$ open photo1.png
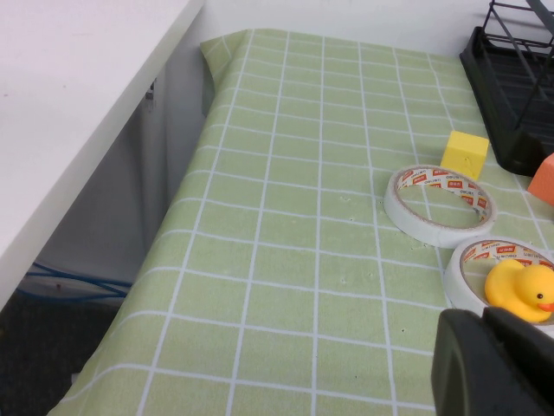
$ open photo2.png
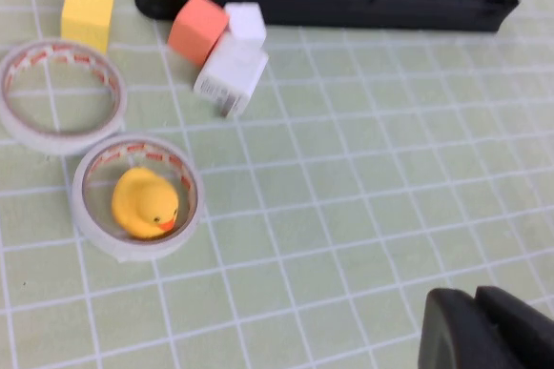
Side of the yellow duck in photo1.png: right.
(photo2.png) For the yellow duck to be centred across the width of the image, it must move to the right.
